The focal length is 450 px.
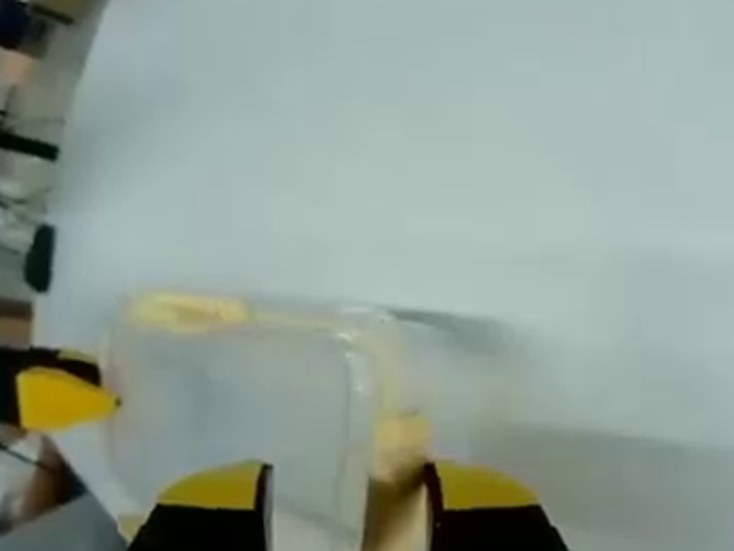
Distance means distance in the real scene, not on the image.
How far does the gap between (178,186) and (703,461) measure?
0.362 m

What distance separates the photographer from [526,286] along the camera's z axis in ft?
0.548

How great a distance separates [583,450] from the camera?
0.480 feet

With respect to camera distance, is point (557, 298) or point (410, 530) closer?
point (410, 530)

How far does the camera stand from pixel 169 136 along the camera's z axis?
0.341m

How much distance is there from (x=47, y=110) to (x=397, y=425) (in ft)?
15.730

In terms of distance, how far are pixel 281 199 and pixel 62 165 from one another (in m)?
0.528

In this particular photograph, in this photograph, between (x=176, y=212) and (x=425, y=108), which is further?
(x=176, y=212)

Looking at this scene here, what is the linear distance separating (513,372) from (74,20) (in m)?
5.670

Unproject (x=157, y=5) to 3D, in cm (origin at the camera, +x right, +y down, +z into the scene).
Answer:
(-25.5, -33.1, 43.2)

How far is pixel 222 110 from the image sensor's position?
0.973ft

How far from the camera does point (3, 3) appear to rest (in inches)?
121.29

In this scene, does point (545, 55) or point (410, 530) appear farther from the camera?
point (545, 55)

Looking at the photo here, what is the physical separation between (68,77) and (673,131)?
4.665 metres

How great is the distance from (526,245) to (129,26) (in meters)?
0.595

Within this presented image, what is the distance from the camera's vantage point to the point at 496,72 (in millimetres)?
182

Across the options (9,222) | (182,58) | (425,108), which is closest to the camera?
(425,108)

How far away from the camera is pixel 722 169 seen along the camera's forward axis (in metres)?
0.125

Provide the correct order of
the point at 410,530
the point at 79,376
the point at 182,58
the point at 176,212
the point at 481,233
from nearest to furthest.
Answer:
1. the point at 410,530
2. the point at 481,233
3. the point at 79,376
4. the point at 176,212
5. the point at 182,58

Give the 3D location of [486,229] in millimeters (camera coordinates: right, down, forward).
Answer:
(49, -19, 179)

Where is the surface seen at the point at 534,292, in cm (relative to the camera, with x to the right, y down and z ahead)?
(6.5, 0.7, 16.5)

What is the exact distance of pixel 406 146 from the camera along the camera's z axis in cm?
20.5

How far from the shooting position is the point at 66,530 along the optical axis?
0.338 metres
